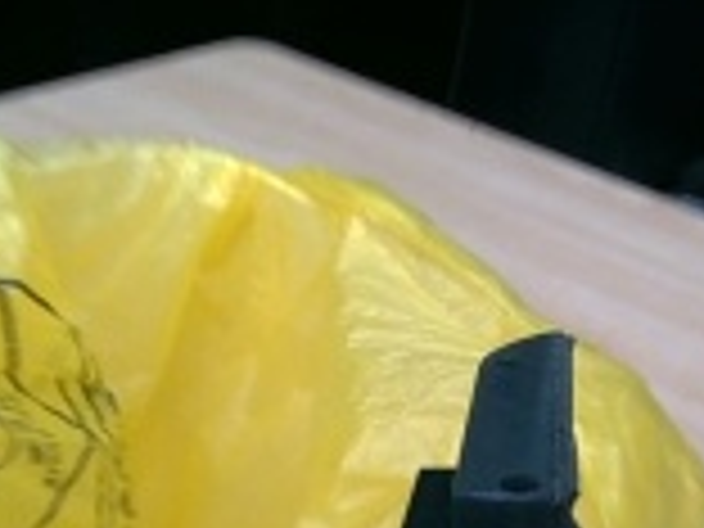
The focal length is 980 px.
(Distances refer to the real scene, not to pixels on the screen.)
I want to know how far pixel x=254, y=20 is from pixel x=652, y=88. 0.68 m.
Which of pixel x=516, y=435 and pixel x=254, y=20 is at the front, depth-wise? Pixel x=516, y=435.
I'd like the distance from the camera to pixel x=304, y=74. 0.70 m.
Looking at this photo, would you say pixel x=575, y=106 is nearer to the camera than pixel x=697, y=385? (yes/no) No.
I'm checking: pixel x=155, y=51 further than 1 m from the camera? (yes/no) Yes.
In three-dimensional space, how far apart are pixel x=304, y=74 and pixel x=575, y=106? 1.00 m.
